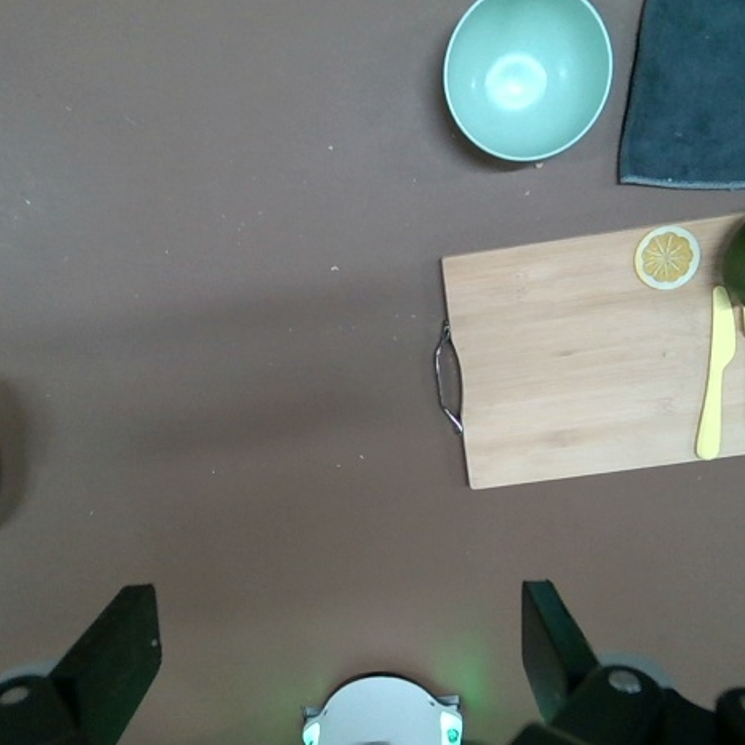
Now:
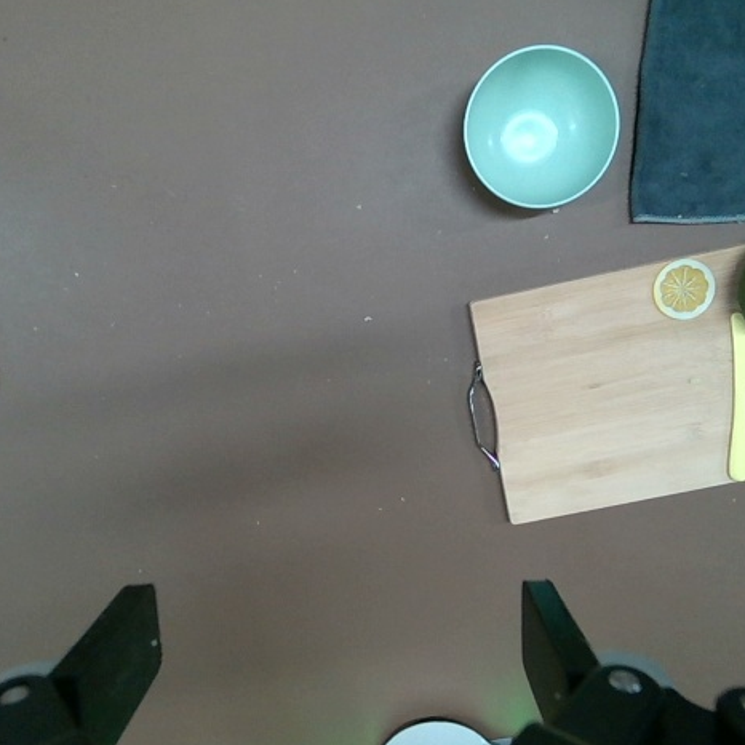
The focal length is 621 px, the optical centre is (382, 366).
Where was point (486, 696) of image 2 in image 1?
[435, 655]
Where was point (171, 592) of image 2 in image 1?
[123, 536]
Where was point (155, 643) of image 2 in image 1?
on the gripper
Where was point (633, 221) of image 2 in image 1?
[620, 182]
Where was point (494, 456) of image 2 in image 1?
[458, 419]
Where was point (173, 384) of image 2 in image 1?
[128, 325]
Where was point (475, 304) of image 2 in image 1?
[447, 260]
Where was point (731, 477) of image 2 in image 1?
[697, 455]
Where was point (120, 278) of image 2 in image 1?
[74, 209]
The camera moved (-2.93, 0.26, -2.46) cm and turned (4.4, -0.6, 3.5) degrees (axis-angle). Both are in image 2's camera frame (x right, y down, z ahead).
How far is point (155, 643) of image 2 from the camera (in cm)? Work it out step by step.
Match in image 1: it moves with the camera, so can't triangulate
Depth by eye ≈ 14.8 cm
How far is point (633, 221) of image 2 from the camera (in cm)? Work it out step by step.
Match in image 1: (620, 182)
Lens distortion: small
Corrected for the turn = (620, 182) rotated by (-4.4, 0.6, -3.5) degrees = (612, 218)
Shift in x = 612 - 633 = -21 px
Pixels from centre = 612 - 382 = 230 px
Depth = (focal length · move right - pixels from centre · move ahead) / shift = (621 · (-2.93) - 230 · (-2.46)) / (-21) = (-1819.53 - (-565.8)) / (-21) = -1253.73 / (-21) = 59.7 cm
